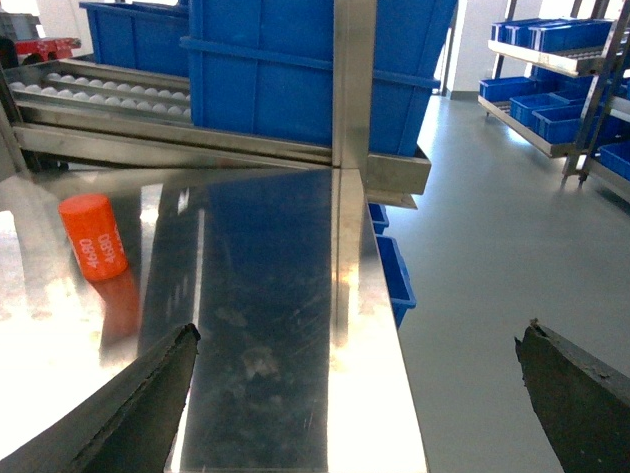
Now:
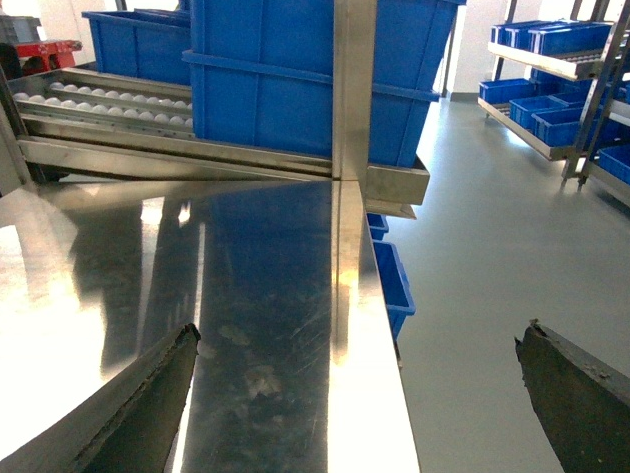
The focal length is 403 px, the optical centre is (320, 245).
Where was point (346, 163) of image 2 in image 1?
[346, 151]
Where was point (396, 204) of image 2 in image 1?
[397, 194]
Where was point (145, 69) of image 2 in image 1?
[143, 61]
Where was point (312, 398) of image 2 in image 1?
[312, 379]
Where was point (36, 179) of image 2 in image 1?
[32, 167]
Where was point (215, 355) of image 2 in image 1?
[211, 336]
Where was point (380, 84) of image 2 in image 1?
[381, 70]
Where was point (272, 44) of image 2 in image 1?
[271, 30]
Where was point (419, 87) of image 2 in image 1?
[420, 74]
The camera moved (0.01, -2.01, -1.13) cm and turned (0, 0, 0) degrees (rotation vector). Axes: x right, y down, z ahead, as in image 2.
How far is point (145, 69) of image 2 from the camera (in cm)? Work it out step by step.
Match in image 1: (143, 61)
Lens distortion: small
Without the rotation = (143, 61) rotated by (0, 0, 0) degrees = (143, 61)
Shift in y = 61 - 69 = -8 px, too small to triangulate
Depth by eye ≈ 118.9 cm
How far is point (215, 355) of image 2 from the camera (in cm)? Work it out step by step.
Match in image 1: (211, 336)
Lens distortion: small
Without the rotation = (211, 336) rotated by (0, 0, 0) degrees = (211, 336)
Shift in y = 336 - 355 = -19 px
Pixels from centre = 336 - 245 = 91 px
Depth = (focal length × move down - pixels from centre × move ahead) / shift = (403 × (-2.01) - 91 × (-1.13)) / (-19) = (-810.03 - (-102.83)) / (-19) = -707.2 / (-19) = 37.2 cm
